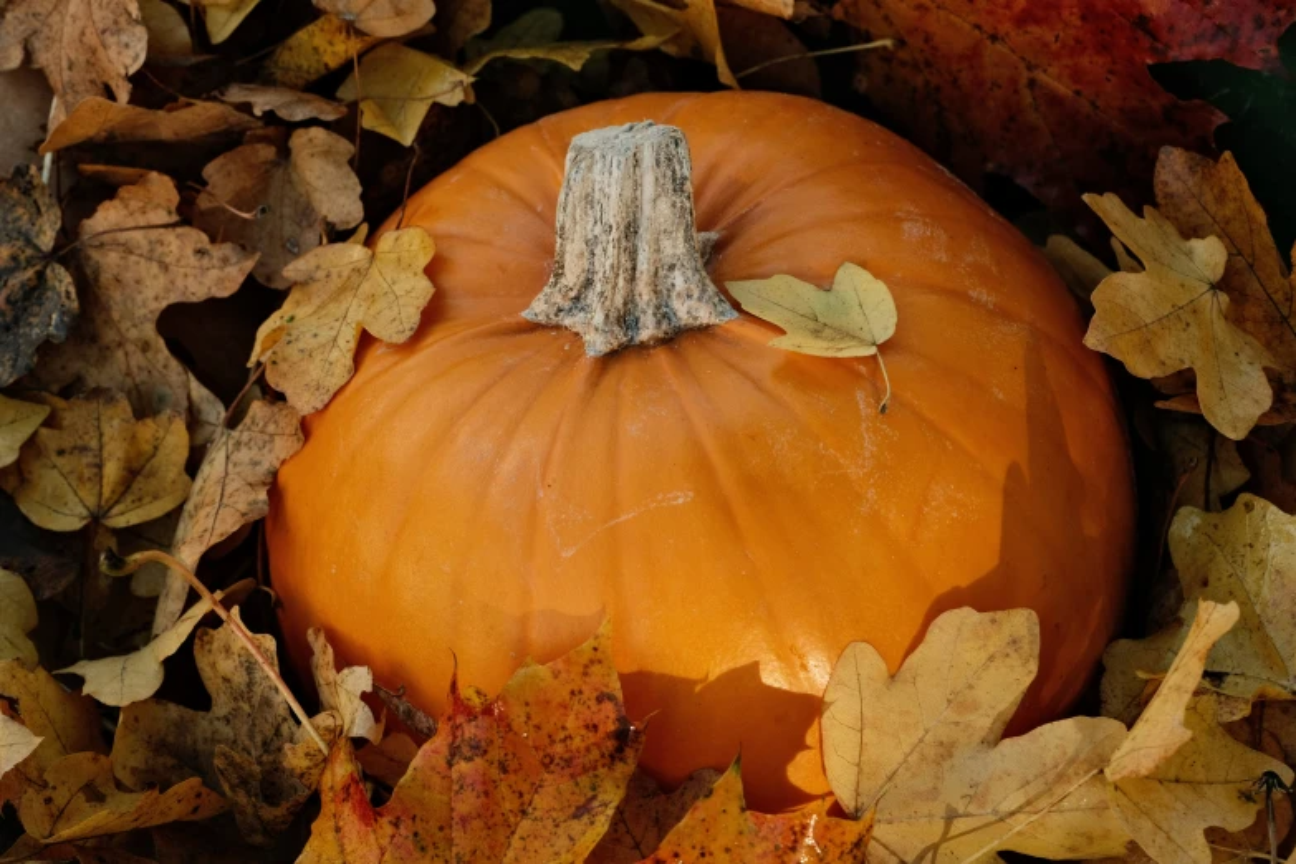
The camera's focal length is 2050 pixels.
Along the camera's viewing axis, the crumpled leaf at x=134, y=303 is 73.4 centimetres out.
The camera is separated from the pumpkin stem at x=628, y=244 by 64.6 centimetres.
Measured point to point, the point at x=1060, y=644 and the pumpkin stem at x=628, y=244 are 18.4 centimetres apart.
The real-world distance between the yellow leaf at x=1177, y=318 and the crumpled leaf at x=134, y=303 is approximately 36.2 centimetres.
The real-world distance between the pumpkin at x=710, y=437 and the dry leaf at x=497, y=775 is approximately 11.8 centimetres.
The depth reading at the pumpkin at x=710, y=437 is 61.4 centimetres.
